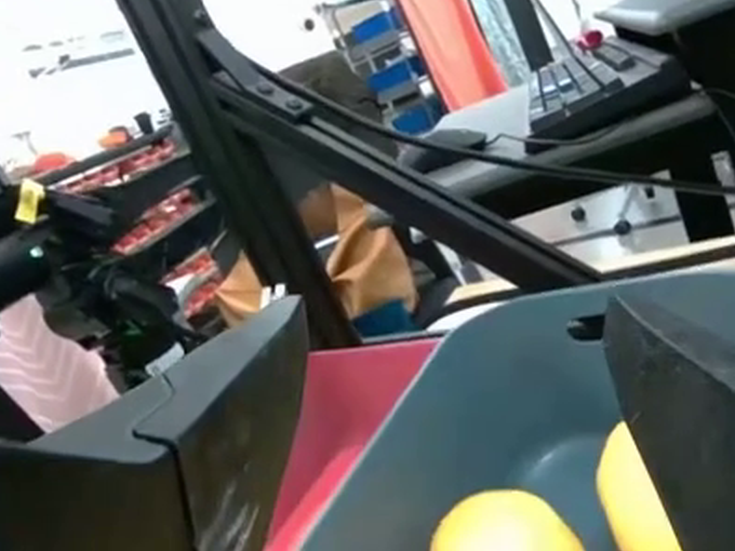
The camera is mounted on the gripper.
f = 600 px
wrist cam up-down from the tool axis to the lemon at (501, 522) (cm; count up as positive) = -11
end effector to the lemon at (501, 522) axial (cm) = 6
the lemon at (501, 522) lateral side vs the fingertips = right
